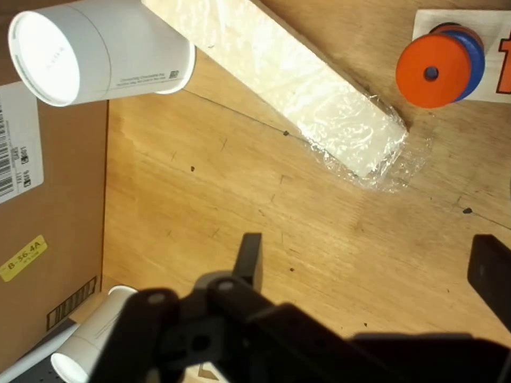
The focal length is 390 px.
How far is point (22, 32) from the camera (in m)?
0.253
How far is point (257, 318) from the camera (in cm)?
9.3
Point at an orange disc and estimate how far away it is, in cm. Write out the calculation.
Pixel: (433, 65)
Edge pixels: (396, 70), (470, 70)
Apparent size = 470 − 396 = 74 px
Actual size ≈ 3.7 cm
Distance = focal length × actual size ÷ apparent size = 390 × 3.7 ÷ 74 = 19.5 cm
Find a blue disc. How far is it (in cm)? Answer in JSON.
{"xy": [475, 51], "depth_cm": 20.2}
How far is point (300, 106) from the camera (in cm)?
29.0
